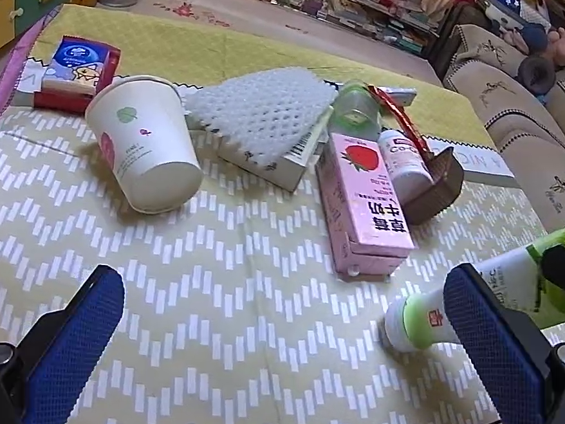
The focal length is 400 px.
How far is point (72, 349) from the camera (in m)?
0.077
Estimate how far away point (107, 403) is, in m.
0.169
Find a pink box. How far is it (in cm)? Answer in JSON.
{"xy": [366, 222], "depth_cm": 28.3}
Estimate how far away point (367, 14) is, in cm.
255.0
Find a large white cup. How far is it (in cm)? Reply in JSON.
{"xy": [138, 120], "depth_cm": 26.0}
